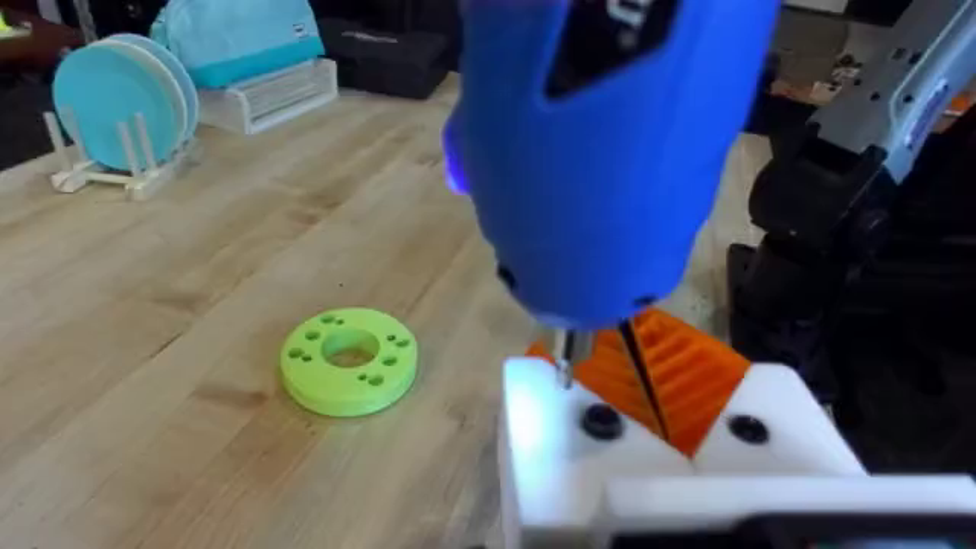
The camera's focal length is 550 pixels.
Looking at the lime-green disc @ (351, 348), how wide is it? Reply in plain English. Edge to edge, the lime-green disc @ (351, 348) spans 8.5 centimetres.
How much distance separates the camera from the lime-green disc @ (351, 348)? Reply in plain English. The range from the camera to the lime-green disc @ (351, 348) is 38.7 centimetres.
What distance is the white holder block @ (246, 107) from the camera at? Reply in plain English. The white holder block @ (246, 107) sits 65.1 centimetres from the camera.
